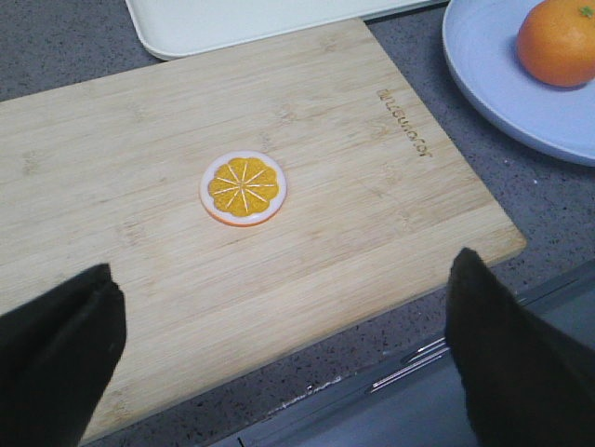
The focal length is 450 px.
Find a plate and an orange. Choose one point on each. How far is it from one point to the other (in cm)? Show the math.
Plate: at (548, 118), depth ≈ 36.4 cm
Orange: at (243, 185), depth ≈ 30.3 cm
Difference across the image ≈ 24.2 cm
Depth difference = 36.4 − 30.3 = 6.1 cm
Distance = √(difference across the image² + depth difference²) = √(24.2² + 6.1²) = 25.0 cm
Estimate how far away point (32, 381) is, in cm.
7.0
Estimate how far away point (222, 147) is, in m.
0.32
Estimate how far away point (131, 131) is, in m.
0.32
